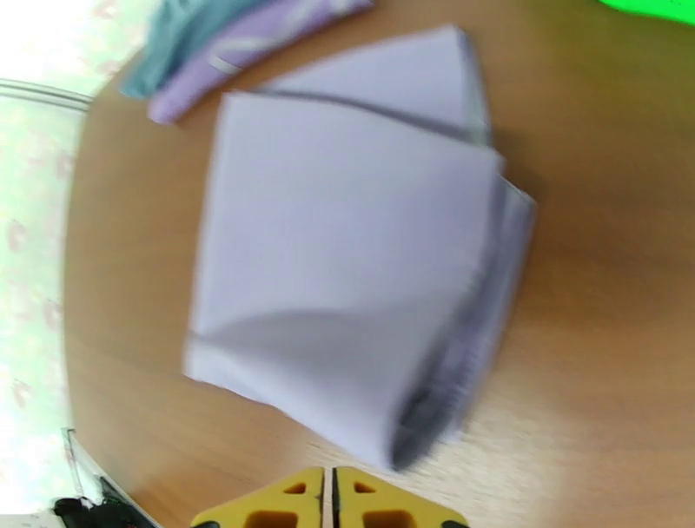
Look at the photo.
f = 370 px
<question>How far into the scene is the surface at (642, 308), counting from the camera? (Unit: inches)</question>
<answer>5.2in</answer>
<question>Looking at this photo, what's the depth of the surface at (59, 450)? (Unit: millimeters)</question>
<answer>540mm</answer>
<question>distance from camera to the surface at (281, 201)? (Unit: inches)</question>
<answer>9.7in</answer>
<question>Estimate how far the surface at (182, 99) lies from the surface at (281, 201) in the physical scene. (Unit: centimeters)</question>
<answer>17.4cm</answer>
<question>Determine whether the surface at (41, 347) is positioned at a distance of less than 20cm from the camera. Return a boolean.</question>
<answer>false</answer>
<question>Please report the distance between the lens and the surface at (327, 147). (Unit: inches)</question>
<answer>8.9in</answer>
